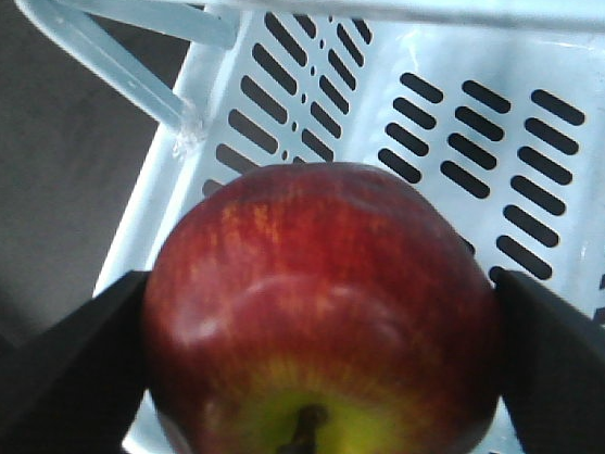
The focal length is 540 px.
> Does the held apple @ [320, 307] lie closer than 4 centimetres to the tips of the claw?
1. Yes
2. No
1
